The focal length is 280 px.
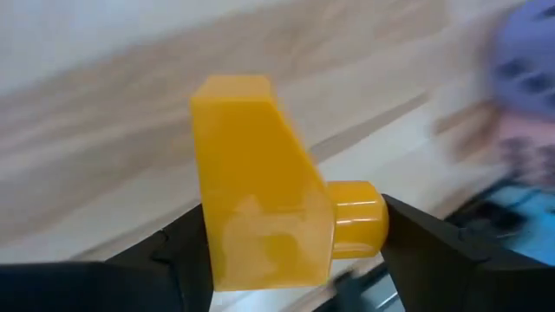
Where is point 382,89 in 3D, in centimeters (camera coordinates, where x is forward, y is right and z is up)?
(20.8, 7.7, 5.1)

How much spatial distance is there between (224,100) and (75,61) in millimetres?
101

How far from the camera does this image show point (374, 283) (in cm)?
26.6

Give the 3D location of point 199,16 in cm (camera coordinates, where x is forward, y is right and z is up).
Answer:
(14.0, -4.0, 7.1)

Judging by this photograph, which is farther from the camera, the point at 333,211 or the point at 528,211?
the point at 528,211

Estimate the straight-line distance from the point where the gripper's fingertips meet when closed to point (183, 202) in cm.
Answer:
8.4

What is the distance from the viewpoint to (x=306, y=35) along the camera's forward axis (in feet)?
0.55

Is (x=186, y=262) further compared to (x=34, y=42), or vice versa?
(x=34, y=42)

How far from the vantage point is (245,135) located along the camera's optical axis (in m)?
0.07

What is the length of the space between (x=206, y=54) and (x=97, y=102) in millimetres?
57

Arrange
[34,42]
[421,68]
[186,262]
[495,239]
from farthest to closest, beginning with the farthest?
[495,239], [421,68], [34,42], [186,262]

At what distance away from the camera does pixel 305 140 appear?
188 millimetres

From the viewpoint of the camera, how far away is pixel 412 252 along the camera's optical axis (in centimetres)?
8.0

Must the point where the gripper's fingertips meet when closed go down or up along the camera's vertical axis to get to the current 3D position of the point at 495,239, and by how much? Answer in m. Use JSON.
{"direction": "down", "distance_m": 0.058}

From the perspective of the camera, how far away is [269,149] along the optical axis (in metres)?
0.07

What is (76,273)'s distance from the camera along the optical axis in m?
0.04

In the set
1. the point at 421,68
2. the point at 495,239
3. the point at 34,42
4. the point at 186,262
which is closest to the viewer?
the point at 186,262

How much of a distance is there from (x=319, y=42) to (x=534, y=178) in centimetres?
27.6

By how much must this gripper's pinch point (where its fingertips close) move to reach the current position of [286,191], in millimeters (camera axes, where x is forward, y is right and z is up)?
(-36, -8, 10)

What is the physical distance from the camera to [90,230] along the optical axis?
0.469ft

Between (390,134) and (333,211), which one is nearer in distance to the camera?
(333,211)

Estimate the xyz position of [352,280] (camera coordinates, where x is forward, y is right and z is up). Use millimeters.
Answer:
(240, 63, -105)

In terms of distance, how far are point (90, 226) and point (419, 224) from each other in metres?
0.15

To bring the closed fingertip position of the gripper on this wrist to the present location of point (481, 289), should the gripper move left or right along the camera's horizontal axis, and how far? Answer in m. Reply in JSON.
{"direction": "right", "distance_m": 0.031}

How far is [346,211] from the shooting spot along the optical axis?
86 mm

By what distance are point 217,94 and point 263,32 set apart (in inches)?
4.13

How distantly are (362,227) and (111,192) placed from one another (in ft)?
0.41
